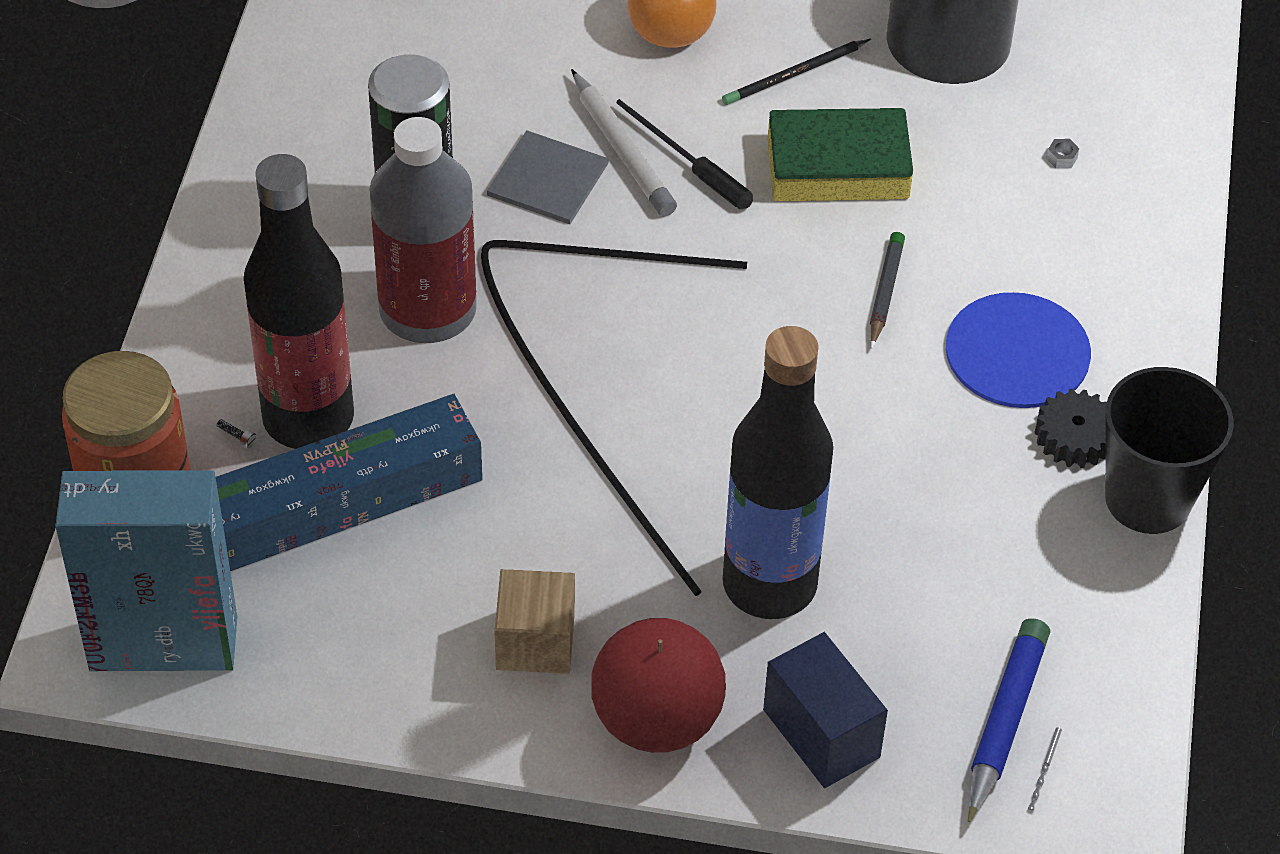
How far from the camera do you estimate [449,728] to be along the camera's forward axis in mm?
1792

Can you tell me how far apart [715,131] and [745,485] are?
0.425 metres

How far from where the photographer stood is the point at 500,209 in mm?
2050

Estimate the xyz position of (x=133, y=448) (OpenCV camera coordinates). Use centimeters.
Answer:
(-30.9, 1.3, 180.8)

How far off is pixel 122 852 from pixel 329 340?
0.873 m

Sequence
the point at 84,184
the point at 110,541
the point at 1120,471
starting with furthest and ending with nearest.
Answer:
the point at 84,184, the point at 1120,471, the point at 110,541

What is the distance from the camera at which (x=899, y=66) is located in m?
2.142

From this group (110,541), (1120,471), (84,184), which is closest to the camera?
(110,541)

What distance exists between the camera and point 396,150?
1.866 m

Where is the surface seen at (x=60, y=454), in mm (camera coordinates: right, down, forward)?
(-552, 26, 2829)

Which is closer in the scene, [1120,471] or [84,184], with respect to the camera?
[1120,471]

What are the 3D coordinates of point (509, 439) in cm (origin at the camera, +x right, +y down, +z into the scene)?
(-8.5, 0.8, 192.8)

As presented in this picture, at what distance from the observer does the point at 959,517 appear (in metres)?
1.896

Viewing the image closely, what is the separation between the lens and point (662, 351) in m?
1.975

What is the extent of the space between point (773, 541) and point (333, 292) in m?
0.310

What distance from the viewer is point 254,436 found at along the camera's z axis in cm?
191.5

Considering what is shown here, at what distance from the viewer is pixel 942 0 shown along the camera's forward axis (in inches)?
81.54

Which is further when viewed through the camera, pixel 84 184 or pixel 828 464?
pixel 84 184

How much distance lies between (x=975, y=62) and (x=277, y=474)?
23.99 inches

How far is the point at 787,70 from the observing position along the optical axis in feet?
6.980

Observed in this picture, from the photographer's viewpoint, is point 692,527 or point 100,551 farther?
point 692,527

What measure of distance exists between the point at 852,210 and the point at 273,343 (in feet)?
1.457

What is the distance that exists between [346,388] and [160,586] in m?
0.219
